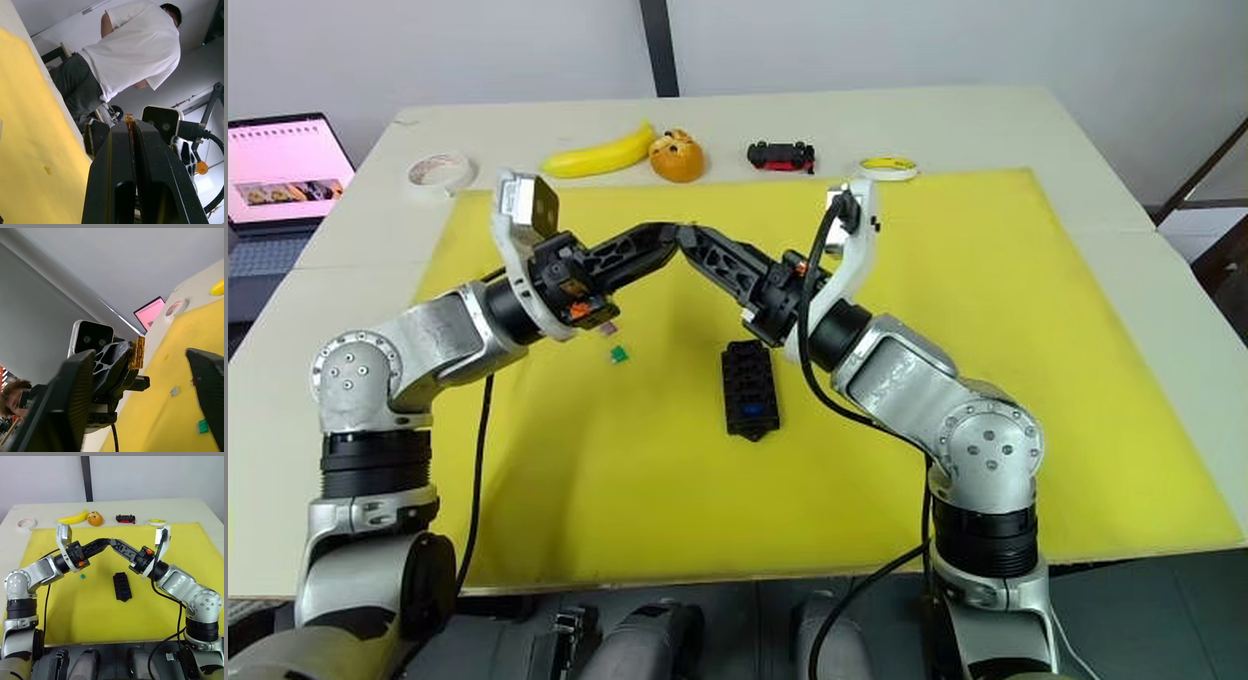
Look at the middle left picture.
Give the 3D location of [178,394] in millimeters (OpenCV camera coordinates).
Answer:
(123, 101, 331)

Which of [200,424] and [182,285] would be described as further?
[182,285]

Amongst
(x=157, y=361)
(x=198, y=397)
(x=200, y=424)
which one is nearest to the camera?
(x=198, y=397)

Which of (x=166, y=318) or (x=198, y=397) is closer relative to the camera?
(x=198, y=397)

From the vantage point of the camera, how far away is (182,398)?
1.038ft

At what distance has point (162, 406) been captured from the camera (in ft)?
1.146

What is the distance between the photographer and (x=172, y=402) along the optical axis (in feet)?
1.086

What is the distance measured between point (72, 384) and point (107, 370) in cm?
6.2

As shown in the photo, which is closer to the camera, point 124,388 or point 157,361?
point 124,388

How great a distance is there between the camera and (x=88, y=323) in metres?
0.218

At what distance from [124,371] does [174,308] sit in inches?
25.11

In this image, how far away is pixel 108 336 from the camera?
0.222 m

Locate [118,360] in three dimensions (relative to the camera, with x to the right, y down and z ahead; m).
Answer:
(0.004, 0.013, 0.121)

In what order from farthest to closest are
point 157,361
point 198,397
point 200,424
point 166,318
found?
point 166,318
point 157,361
point 200,424
point 198,397

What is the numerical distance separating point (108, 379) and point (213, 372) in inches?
2.95

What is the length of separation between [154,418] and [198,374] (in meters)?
0.290

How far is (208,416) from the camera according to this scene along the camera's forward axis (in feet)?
0.256

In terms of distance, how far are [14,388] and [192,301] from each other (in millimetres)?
1007

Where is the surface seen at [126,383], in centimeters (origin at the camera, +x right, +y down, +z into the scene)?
(1.0, 3.0, 12.8)

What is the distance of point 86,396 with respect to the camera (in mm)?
82

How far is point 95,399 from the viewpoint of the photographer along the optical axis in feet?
0.506

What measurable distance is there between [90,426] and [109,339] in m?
0.100

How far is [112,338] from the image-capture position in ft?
0.730
